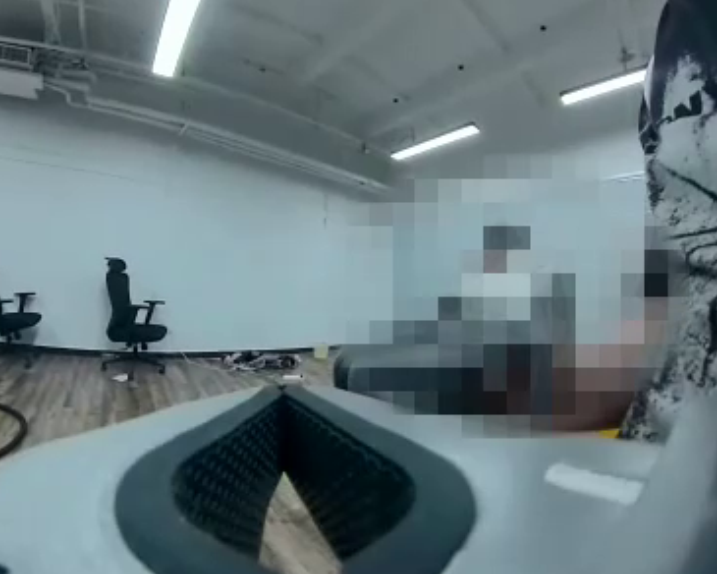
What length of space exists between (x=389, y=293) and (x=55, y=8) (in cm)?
624.9

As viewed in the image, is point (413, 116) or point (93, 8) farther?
point (413, 116)

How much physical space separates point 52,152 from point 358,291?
490.4cm

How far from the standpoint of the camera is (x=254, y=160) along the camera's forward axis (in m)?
3.758

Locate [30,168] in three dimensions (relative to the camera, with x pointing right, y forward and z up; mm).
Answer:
(-3466, 1778, 1215)

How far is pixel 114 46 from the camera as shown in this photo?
1.893m

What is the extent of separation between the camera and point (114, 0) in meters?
1.359

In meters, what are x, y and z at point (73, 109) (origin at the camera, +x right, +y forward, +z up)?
(-3.178, 2.001, 2.029)

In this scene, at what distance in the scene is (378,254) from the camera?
5526mm

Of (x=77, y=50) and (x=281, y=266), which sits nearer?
(x=77, y=50)

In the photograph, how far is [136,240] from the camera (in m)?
2.744

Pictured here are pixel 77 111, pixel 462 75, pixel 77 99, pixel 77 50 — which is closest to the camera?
pixel 77 50

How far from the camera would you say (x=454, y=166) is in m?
4.560

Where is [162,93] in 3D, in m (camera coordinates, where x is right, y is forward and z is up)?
(-2.180, 2.478, 2.258)

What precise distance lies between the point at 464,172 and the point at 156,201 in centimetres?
441.0

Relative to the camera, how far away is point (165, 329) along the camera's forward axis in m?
2.774

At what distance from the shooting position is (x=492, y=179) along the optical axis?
4.143m

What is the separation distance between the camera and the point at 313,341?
460.5 centimetres

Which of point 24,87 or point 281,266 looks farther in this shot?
point 281,266

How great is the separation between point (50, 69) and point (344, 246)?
4.710 m

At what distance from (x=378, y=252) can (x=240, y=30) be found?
13.580 feet

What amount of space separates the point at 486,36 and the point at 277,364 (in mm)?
4527

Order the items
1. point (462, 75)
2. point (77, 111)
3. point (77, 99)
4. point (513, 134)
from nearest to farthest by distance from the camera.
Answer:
1. point (77, 99)
2. point (77, 111)
3. point (462, 75)
4. point (513, 134)
